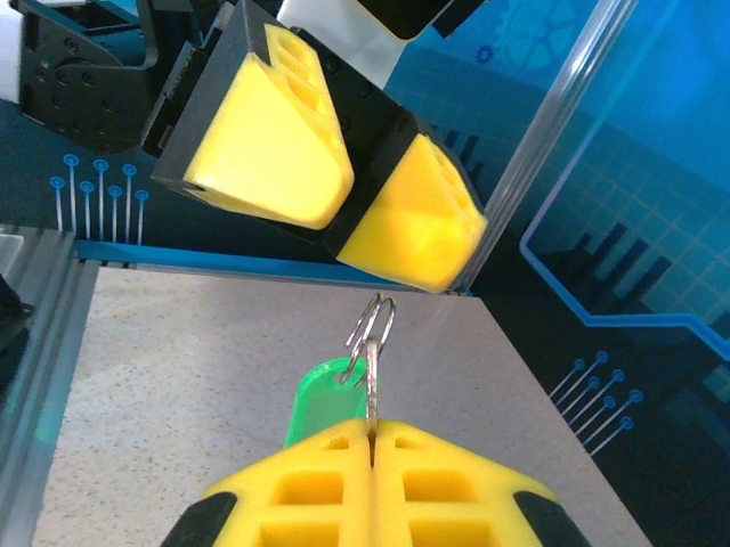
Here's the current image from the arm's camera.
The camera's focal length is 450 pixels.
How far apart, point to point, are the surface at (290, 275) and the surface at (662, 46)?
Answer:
Roughly 68.2 cm.
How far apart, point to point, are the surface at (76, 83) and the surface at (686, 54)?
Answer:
Roughly 74.2 cm.
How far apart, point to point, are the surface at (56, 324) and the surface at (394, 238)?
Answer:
Roughly 57.3 cm.
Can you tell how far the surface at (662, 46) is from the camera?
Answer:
Around 64.5 cm.
